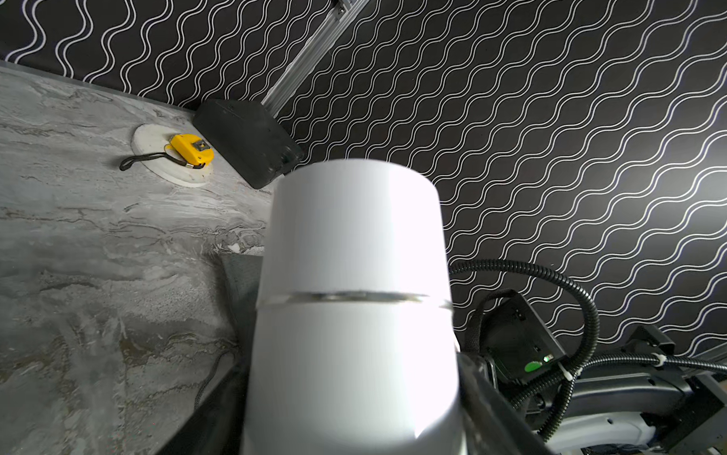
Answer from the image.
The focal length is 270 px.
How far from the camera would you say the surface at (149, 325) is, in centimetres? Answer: approx. 28.6 centimetres
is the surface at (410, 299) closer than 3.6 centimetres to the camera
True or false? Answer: false
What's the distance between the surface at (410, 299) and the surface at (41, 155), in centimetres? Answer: approx. 44.7 centimetres
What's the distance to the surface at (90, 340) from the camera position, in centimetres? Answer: approx. 24.2 centimetres
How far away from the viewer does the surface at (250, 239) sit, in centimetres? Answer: approx. 48.3 centimetres
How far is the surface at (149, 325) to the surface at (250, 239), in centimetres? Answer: approx. 21.4 centimetres
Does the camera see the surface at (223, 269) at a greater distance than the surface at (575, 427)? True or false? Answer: true
